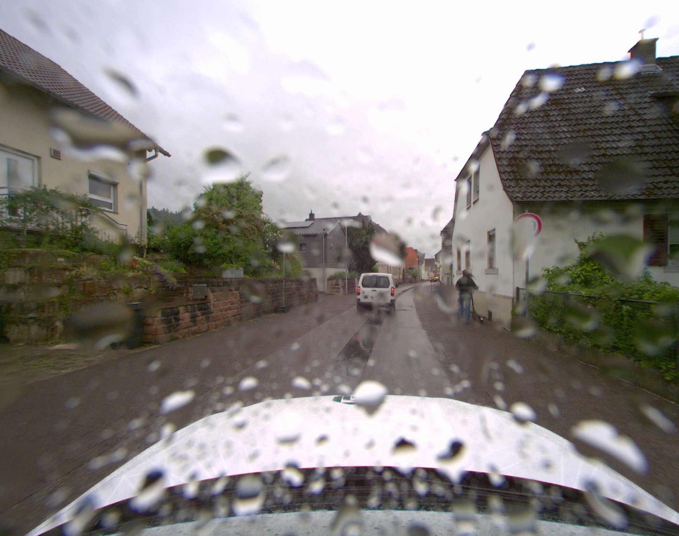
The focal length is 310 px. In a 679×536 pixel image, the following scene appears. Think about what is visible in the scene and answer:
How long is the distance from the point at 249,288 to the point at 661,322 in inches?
413

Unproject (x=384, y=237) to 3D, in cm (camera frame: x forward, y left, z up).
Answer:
(6137, -892, 595)

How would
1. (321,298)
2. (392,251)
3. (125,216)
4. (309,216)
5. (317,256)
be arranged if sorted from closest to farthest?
(125,216), (321,298), (317,256), (309,216), (392,251)

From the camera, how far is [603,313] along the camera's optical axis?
15.2 feet

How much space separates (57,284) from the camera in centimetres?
766

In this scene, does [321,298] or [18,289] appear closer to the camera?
[18,289]

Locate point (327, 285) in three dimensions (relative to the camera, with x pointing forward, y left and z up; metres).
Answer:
(26.81, 0.99, -1.49)

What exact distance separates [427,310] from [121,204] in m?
13.0

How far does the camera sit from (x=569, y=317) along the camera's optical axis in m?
5.55

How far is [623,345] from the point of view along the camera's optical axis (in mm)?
4230

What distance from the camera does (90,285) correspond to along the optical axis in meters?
7.96

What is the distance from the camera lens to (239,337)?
8030mm

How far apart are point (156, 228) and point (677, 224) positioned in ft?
55.9

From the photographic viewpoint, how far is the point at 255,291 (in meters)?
11.8

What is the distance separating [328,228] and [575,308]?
77.2ft

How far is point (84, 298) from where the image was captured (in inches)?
313

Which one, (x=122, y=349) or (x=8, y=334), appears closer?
(x=122, y=349)

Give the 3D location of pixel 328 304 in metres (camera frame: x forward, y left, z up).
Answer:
(17.42, 0.58, -2.01)

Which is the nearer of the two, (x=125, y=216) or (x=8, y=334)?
(x=8, y=334)

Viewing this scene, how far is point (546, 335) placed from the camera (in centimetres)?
625

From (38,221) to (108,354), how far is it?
14.5ft

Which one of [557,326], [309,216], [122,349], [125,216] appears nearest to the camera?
[557,326]

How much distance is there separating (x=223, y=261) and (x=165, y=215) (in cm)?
349
